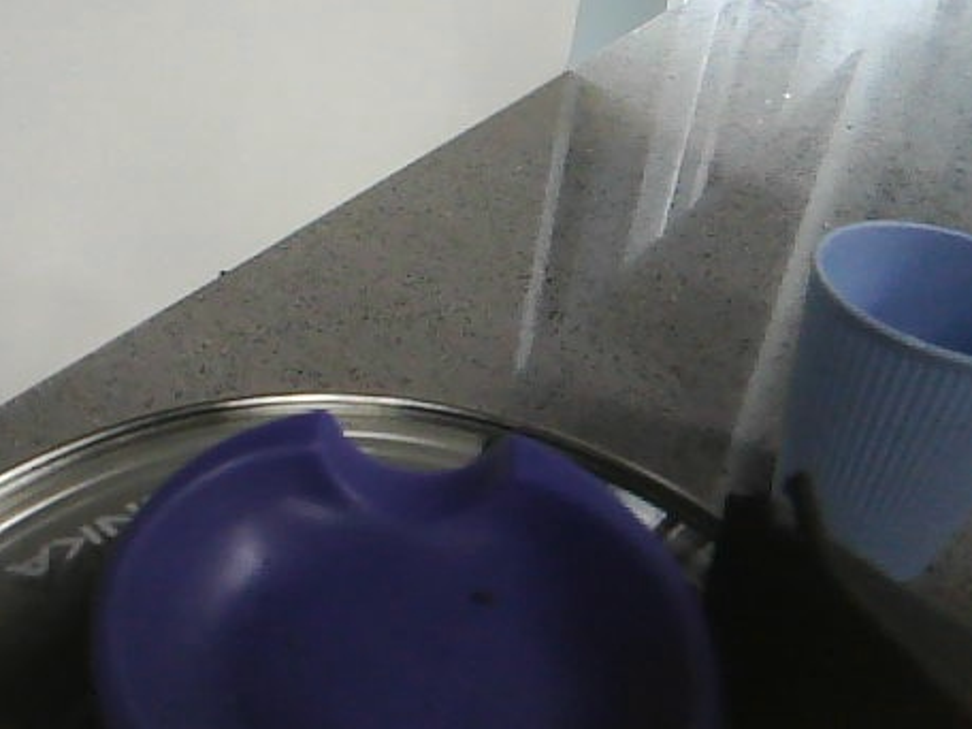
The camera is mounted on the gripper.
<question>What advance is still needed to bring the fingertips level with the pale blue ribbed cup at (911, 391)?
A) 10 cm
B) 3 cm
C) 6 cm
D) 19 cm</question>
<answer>D) 19 cm</answer>
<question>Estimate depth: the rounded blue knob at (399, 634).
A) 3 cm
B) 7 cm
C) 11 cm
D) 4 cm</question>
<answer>C) 11 cm</answer>
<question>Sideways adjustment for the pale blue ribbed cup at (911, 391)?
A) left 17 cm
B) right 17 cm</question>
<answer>B) right 17 cm</answer>
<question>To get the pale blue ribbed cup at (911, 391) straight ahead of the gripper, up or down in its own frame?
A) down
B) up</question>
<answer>A) down</answer>
